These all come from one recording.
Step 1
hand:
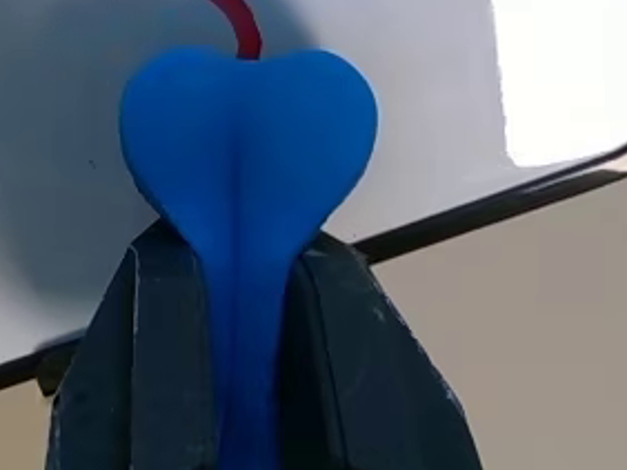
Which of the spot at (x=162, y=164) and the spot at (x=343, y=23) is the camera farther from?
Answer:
The spot at (x=343, y=23) sits farther back.
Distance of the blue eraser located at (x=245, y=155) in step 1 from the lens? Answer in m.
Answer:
Around 0.106 m.
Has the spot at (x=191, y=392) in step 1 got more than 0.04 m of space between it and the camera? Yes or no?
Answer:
yes
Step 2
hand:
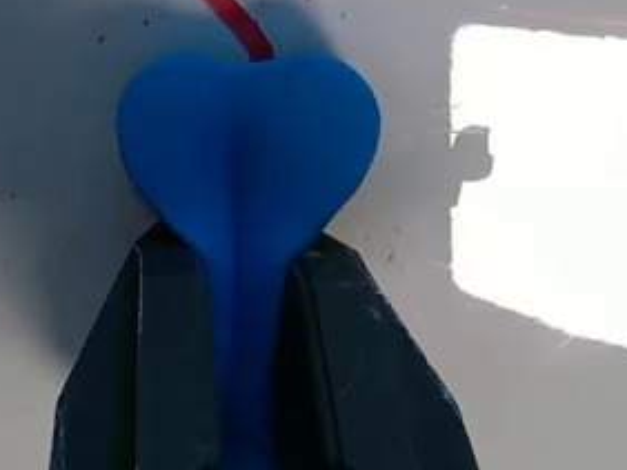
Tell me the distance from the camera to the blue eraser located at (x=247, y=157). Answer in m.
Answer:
About 0.110 m.
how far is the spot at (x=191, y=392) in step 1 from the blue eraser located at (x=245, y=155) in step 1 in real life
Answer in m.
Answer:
Looks like 0.033 m.
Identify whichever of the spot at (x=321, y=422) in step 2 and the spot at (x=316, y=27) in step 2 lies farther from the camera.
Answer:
The farther one is the spot at (x=316, y=27) in step 2.
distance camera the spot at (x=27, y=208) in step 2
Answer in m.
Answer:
About 0.140 m from the camera.
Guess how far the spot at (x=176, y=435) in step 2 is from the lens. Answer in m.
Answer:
It's 0.080 m away.
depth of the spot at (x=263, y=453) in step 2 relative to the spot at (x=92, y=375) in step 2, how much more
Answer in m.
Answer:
About 0.026 m.
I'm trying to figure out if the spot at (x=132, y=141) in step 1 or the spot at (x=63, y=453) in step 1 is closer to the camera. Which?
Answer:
The spot at (x=63, y=453) in step 1 is in front.
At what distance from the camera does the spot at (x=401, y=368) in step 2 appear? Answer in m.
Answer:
The camera is 0.094 m from the spot at (x=401, y=368) in step 2.
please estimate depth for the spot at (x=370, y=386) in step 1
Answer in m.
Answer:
Its depth is about 0.089 m.
